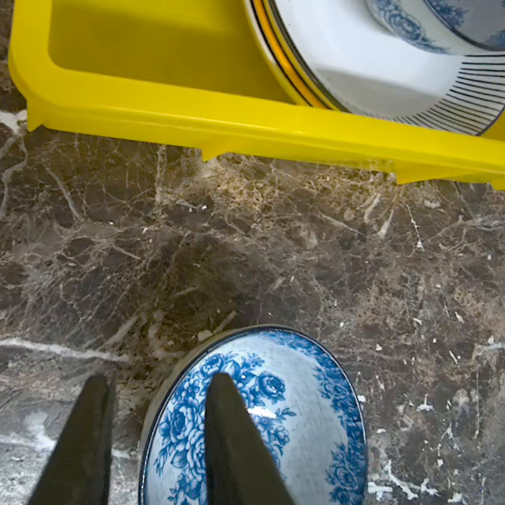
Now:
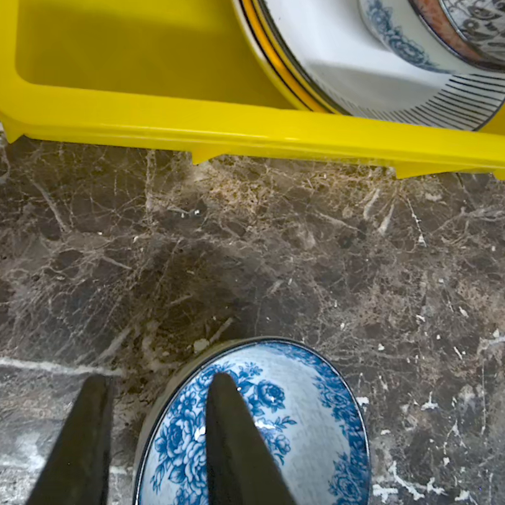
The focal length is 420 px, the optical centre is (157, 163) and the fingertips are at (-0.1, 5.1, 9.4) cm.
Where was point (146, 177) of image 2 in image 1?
[156, 171]
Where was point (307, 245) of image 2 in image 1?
[309, 245]
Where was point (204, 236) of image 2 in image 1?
[211, 231]
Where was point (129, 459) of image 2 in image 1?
[132, 444]
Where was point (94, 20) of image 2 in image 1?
[115, 18]
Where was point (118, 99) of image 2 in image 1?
[141, 87]
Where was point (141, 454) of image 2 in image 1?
[145, 439]
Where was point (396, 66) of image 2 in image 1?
[401, 76]
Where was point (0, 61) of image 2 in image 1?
[35, 45]
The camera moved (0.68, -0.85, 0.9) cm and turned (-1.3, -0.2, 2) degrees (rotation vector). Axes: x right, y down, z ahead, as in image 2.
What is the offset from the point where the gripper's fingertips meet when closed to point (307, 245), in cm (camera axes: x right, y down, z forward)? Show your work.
Same point in image 1: (309, 245)
Lens distortion: small
Without the rotation = (309, 245) rotated by (1.3, 0.2, -2) degrees = (313, 230)
Shift in y = 230 - 245 = -15 px
Pixels from centre = 230 - 163 = 67 px
Depth = (focal length × move down - pixels from centre × move ahead) / shift = (420 × (-0.85) - 67 × 0.9) / (-15) = (-357 - 60.3) / (-15) = -417.3 / (-15) = 27.8 cm
Right of the camera ≈ 10.0 cm
Down from the camera ≈ 5.1 cm
From the fingertips = (right, down, depth) - fingertips = (10.0, 5.1, 27.8) - (-0.1, 5.1, 9.4) = (10.1, 0.0, 18.4) cm
If I closed now, would that point be between the fingertips? no
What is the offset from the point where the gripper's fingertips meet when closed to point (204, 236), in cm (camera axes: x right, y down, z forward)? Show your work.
Same point in image 1: (211, 231)
Lens distortion: small
Without the rotation = (211, 231) rotated by (1.3, 0.2, -2) degrees = (214, 219)
Shift in y = 219 - 236 = -17 px
Pixels from centre = 219 - 163 = 56 px
Depth = (focal length × move down - pixels from centre × move ahead) / shift = (420 × (-0.85) - 56 × 0.9) / (-17) = (-357 - 50.4) / (-17) = -407.4 / (-17) = 24.0 cm
Right of the camera ≈ 2.7 cm
Down from the camera ≈ 3.9 cm
From the fingertips = (right, down, depth) - fingertips = (2.7, 3.9, 24.0) - (-0.1, 5.1, 9.4) = (2.8, -1.2, 14.6) cm
If I closed now, would that point be between the fingertips? no
